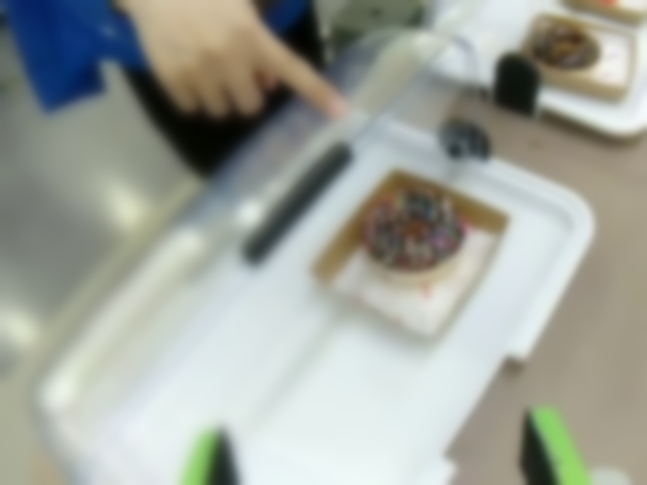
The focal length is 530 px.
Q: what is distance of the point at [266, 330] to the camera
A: 48.3 centimeters.
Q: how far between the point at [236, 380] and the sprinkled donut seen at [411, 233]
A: 20.7 centimeters.
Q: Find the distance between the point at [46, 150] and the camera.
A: 238.1 centimeters.
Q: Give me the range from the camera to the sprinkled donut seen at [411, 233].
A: 48.3 centimeters.
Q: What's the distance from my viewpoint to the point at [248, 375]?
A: 46.0 centimeters.
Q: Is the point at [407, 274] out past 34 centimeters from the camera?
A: Yep.
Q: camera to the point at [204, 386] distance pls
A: 46.3 centimeters.
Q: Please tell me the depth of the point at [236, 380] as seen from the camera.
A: 45.9 centimeters.
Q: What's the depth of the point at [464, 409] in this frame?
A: 40.0 centimeters.
